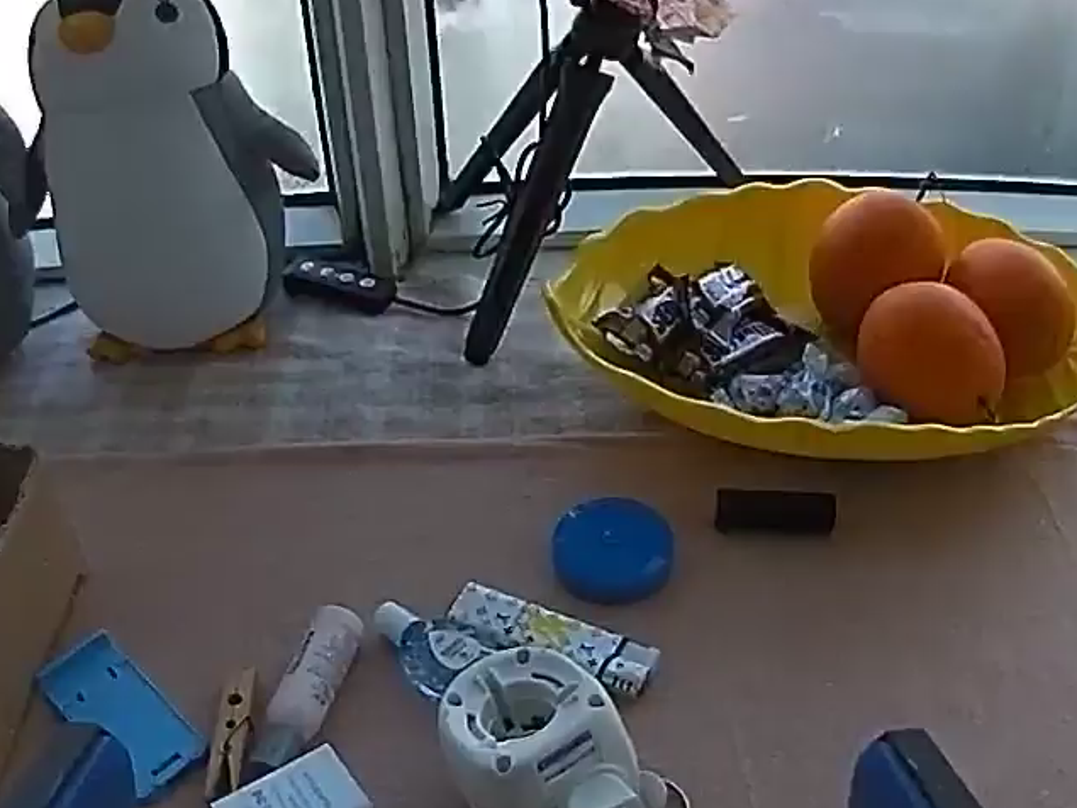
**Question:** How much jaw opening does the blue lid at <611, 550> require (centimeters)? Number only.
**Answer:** 4.8

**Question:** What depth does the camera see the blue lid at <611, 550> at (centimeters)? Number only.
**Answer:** 41.7

